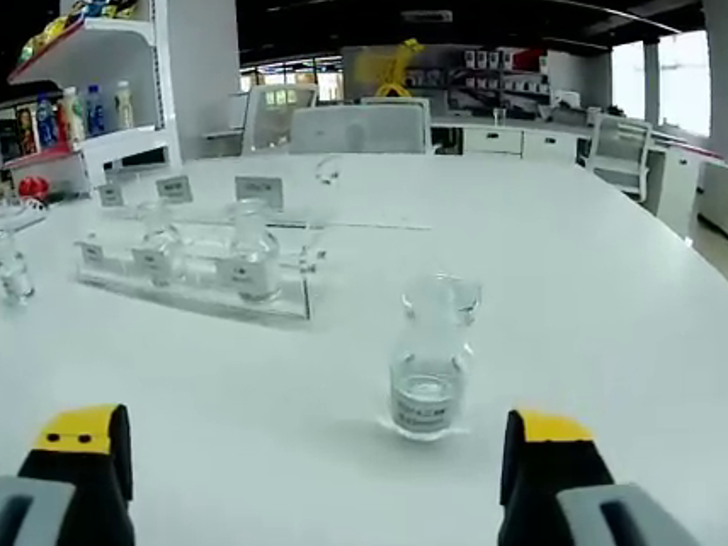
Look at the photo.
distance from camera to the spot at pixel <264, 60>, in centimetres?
491.8 centimetres.
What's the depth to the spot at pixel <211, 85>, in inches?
108.3 inches.
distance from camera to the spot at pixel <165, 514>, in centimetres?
13.5 centimetres.
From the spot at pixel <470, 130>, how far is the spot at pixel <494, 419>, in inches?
89.1 inches.
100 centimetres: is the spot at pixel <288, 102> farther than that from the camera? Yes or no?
Yes.
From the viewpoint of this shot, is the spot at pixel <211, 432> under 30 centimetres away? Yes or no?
Yes.
